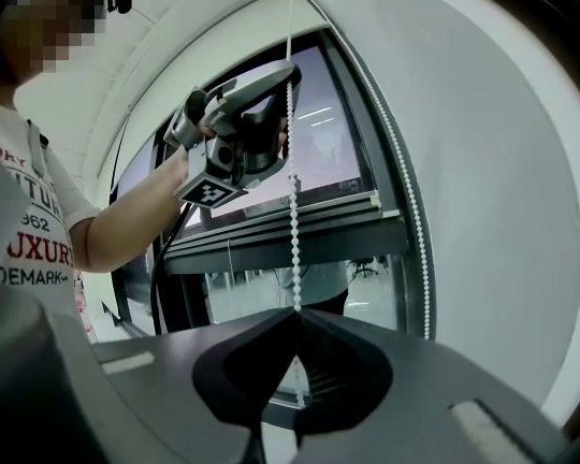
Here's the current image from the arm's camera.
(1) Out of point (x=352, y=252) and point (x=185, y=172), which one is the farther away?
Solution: point (x=352, y=252)
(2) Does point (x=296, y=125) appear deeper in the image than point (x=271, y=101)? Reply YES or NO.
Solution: YES
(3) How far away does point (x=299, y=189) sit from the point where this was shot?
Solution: 15.4 inches
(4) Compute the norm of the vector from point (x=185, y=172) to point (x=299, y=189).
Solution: 10.5 inches
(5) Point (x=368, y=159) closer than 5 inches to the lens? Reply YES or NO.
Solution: NO
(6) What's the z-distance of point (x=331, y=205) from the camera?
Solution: 13.3 inches
